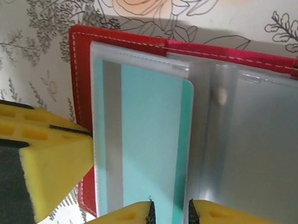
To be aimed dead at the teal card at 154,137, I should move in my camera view up.
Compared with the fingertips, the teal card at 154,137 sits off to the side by 0.7 centimeters to the left.
